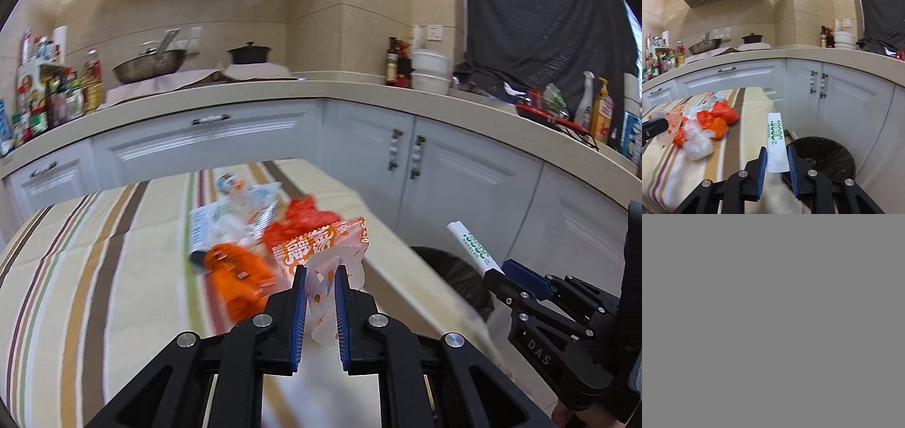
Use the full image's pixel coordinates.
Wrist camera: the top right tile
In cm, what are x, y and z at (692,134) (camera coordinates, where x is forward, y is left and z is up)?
(17.5, 14.3, -4.4)

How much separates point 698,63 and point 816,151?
833mm

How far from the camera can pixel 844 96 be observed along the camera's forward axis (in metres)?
0.41

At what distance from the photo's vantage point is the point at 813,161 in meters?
0.48

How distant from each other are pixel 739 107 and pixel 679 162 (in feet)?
0.74

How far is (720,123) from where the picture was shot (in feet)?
0.70

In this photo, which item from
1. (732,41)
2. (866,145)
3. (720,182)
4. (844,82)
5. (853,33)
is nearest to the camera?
(720,182)

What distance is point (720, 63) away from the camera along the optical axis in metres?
0.70

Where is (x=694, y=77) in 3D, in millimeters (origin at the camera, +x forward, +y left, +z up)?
(675, 527, 209)

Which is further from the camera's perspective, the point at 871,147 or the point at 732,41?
the point at 732,41

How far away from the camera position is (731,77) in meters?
0.77

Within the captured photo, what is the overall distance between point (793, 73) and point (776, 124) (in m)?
0.69

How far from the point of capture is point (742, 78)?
79.5 cm

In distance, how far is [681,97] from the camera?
688 millimetres

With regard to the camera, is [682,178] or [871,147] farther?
[871,147]

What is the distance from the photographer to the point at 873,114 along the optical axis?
0.29 m

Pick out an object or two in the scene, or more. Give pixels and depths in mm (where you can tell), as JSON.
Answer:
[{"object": "black-lined trash bin", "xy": [827, 155], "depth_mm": 446}, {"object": "cluttered countertop", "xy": [755, 56], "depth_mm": 748}, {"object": "crumpled clear plastic wad", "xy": [698, 145]}]

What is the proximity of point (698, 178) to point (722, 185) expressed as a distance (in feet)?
0.36
